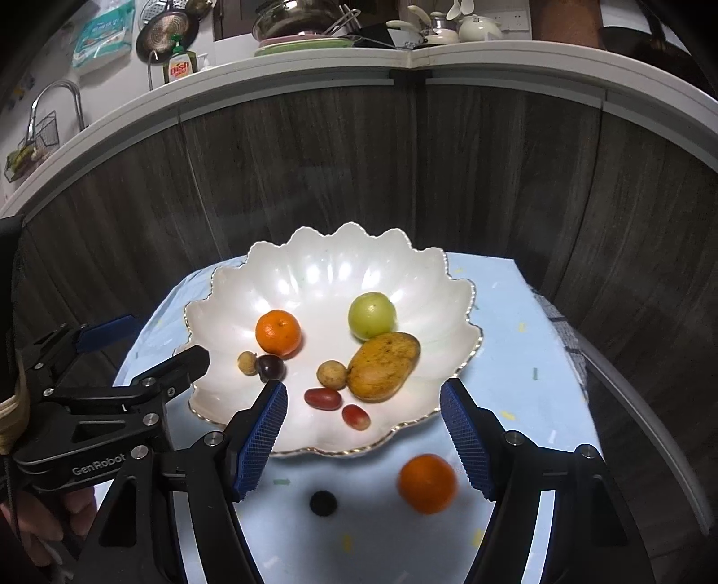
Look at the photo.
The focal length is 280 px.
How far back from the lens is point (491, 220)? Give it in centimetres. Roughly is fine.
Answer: 42cm
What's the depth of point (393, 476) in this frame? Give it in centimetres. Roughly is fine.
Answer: 19cm
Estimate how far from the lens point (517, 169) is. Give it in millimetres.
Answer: 322mm
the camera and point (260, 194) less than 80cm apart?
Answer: Yes
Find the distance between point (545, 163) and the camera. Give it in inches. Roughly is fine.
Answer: 11in
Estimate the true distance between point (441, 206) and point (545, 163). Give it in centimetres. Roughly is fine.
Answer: 26cm
